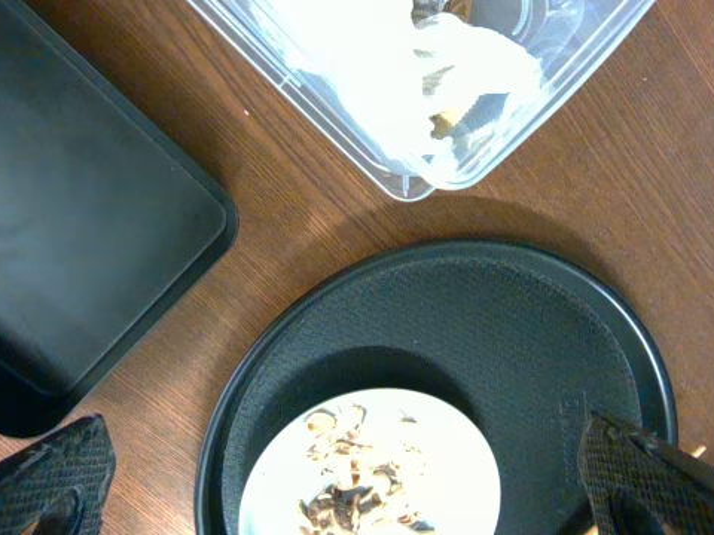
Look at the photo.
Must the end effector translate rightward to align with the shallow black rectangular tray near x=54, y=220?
nope
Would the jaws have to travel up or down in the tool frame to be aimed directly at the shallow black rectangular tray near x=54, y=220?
It's down.
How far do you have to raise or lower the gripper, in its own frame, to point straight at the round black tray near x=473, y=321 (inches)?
It's 4.5 in down.
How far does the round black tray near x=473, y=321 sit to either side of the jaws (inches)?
Close to 3.5 in to the right.
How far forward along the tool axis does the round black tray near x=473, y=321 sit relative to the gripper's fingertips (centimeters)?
Something like 22.6 cm.
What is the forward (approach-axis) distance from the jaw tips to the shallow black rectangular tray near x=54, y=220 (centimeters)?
20.2 cm from the fingertips.
